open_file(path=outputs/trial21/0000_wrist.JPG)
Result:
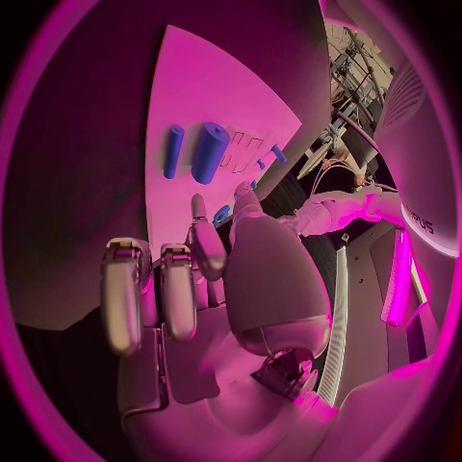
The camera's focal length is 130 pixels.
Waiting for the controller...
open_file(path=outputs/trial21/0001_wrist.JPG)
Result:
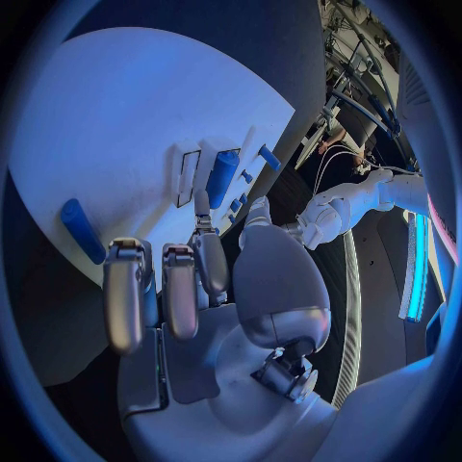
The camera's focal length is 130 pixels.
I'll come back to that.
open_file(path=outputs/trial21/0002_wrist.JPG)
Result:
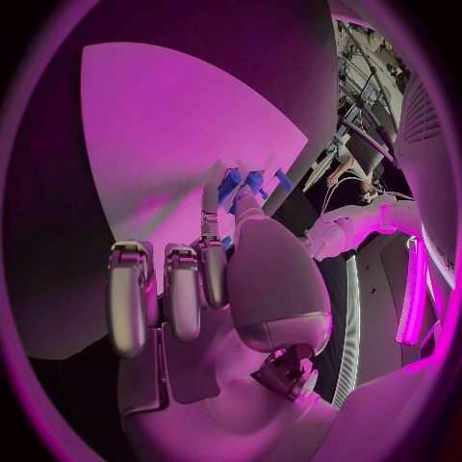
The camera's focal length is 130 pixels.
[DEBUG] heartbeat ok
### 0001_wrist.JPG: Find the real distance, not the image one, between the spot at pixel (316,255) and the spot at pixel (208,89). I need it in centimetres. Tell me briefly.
About 172.5 centimetres apart.

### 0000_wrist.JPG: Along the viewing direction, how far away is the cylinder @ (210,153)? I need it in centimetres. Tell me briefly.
About 13.2 centimetres.

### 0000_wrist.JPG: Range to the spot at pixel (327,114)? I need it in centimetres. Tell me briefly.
Roughly 35.2 centimetres.

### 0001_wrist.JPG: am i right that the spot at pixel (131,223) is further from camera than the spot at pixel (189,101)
Yes.

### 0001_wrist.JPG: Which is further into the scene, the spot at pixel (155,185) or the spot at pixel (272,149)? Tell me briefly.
Farther: the spot at pixel (272,149)

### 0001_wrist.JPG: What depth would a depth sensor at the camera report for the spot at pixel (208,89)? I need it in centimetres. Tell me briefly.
7.7 centimetres.

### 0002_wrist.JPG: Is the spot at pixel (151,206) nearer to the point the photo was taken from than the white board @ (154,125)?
No.

